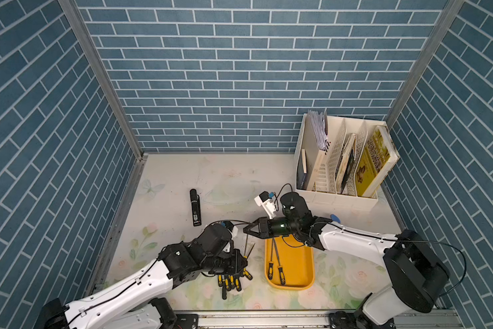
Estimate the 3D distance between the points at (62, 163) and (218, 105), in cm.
60.2
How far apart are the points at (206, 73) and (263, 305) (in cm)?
86.2
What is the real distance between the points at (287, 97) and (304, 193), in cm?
40.8
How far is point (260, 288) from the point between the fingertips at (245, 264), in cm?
14.6
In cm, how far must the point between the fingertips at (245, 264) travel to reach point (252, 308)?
16.3
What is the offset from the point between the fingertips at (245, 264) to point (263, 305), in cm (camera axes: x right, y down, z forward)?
6.0, 15.2, 5.1
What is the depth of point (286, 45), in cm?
86.5
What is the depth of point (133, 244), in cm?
93.4
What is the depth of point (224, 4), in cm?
77.4
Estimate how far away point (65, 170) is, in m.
0.770
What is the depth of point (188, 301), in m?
0.806
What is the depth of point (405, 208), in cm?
103.6
